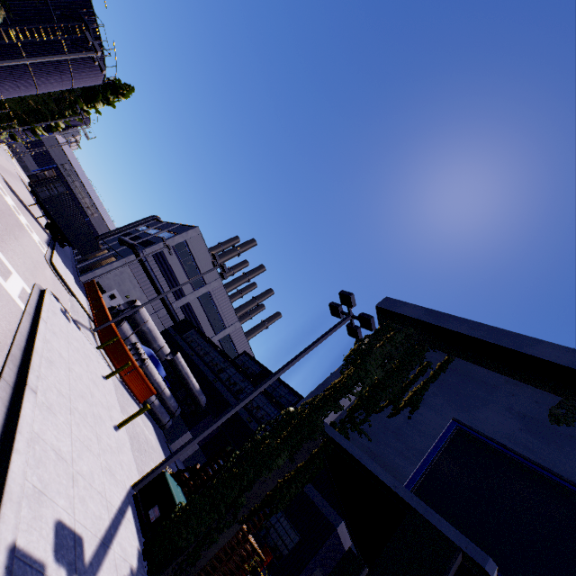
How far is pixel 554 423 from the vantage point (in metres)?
7.13

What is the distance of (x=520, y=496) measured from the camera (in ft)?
20.4

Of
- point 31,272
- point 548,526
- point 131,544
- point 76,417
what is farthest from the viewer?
point 31,272

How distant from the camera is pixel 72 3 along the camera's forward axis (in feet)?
74.7

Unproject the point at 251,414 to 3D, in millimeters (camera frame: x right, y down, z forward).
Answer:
(-2711, 9406, 21422)

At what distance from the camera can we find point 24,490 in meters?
4.23

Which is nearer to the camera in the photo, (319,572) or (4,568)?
(4,568)

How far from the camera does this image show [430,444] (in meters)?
7.52

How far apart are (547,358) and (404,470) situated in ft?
15.4

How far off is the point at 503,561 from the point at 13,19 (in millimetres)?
38738

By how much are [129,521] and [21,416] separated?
12.5 feet

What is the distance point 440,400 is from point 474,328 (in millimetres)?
2478

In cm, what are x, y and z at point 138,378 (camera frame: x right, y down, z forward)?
(-992, 599, 1906)

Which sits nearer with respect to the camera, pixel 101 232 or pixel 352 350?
pixel 352 350

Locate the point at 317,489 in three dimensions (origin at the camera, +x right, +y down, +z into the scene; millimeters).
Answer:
(1604, 11028, 15789)

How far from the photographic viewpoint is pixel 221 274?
944 inches

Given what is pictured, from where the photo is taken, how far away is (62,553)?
13.7 feet

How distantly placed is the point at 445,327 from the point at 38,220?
3893 centimetres

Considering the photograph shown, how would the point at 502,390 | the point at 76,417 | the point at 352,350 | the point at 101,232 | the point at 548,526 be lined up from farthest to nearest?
the point at 101,232 → the point at 352,350 → the point at 502,390 → the point at 76,417 → the point at 548,526

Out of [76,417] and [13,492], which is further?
[76,417]

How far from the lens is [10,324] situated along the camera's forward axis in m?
8.05

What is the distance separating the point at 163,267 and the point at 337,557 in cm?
3413

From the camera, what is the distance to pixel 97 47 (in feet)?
68.3
